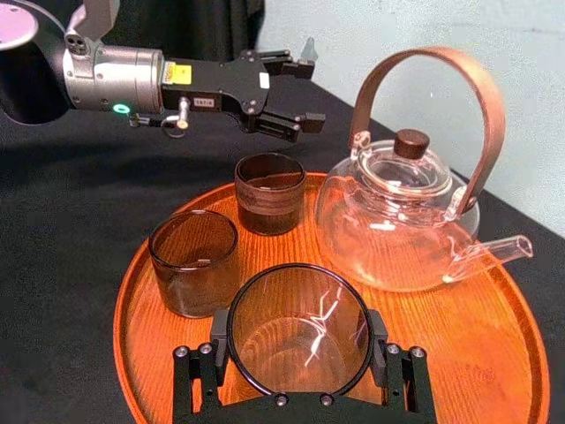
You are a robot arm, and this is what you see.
<question>Which of the tray @ x=499, y=354 or the table @ x=71, y=203 is the shorter distance from the camera?</question>
<answer>The tray</answer>
<question>How far off is the tray @ x=499, y=354 from the table @ x=71, y=203?</question>
<answer>440 millimeters</answer>
<question>How much farther from the viewer is the point at x=382, y=33 than the point at x=517, y=329?</question>
<answer>269 millimeters</answer>
<question>i need the depth for the point at x=365, y=89</question>
<answer>296 millimeters</answer>
